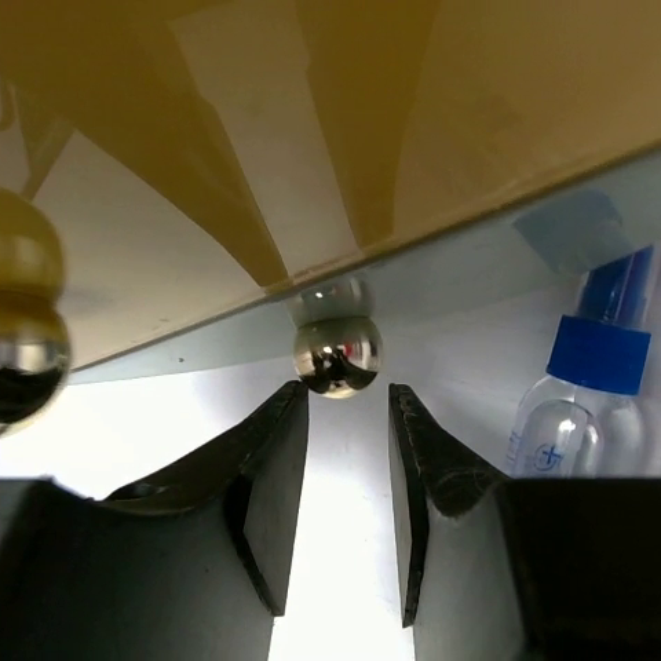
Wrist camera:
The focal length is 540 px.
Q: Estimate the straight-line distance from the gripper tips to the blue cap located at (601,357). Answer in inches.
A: about 2.6 in
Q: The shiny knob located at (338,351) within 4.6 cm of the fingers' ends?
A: yes
